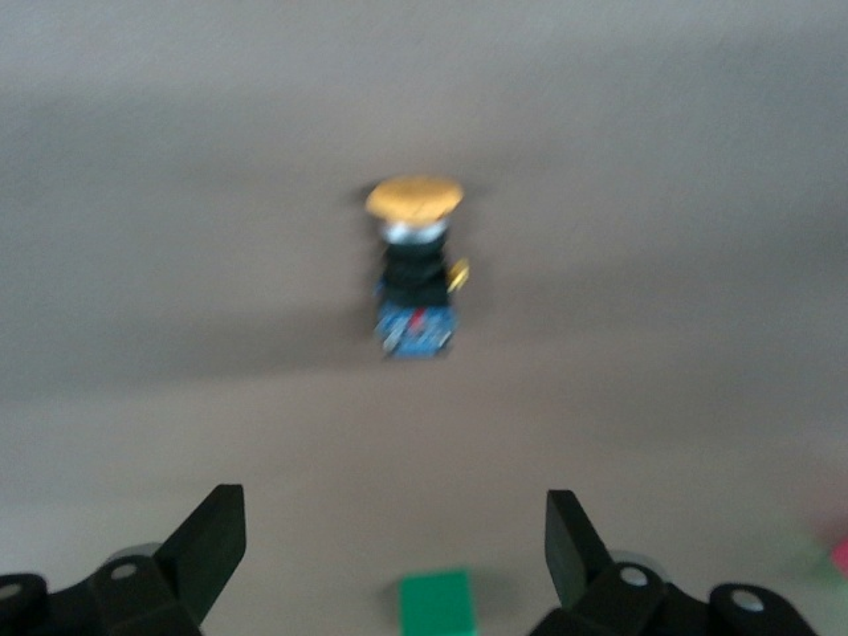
> Q: fingertip offset to the green cube in gripper frame in meters? Return JSON. Count right and up and forward as positive.
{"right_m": 0.02, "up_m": -0.14, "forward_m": 0.17}
